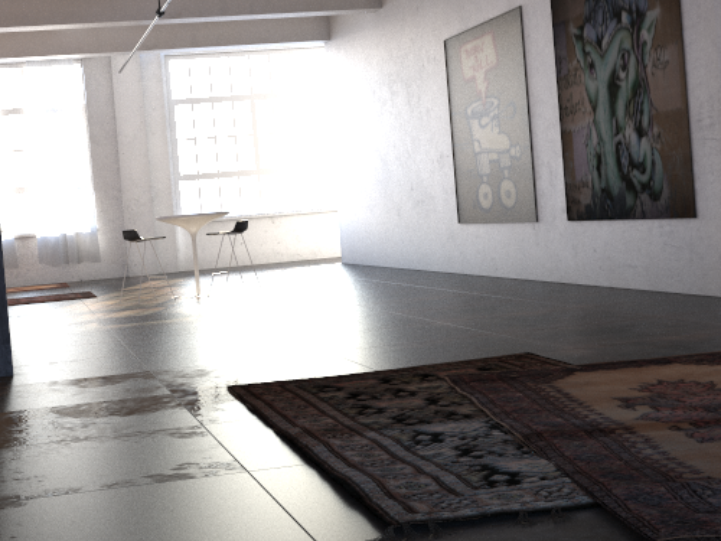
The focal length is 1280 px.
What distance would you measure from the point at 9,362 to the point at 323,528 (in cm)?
486

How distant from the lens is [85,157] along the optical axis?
21.4m

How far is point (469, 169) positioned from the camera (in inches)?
563

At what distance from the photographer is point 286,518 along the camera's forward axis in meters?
3.71

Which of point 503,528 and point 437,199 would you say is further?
point 437,199

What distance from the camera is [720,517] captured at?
10.7 ft

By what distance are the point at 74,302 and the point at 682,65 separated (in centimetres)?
840

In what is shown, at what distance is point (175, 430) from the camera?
17.7ft

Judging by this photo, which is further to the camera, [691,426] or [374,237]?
[374,237]

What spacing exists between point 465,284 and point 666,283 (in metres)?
3.00

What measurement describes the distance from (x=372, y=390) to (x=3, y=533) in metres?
2.48

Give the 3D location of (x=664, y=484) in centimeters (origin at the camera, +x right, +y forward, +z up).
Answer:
(84, 363, -59)

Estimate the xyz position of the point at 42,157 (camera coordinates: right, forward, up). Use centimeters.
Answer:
(-536, 2120, 189)

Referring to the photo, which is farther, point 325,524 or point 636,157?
point 636,157

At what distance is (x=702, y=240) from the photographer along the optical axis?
969 cm

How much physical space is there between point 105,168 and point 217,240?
2.31 metres

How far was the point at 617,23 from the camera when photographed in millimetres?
10634

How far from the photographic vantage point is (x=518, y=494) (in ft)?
12.2

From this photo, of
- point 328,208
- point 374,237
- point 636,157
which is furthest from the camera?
point 328,208

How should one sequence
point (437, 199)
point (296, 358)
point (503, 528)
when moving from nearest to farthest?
point (503, 528)
point (296, 358)
point (437, 199)

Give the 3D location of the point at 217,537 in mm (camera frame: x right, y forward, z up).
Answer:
(-399, 3547, -741)

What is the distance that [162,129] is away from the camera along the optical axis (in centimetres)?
2176

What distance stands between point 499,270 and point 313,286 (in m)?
2.26
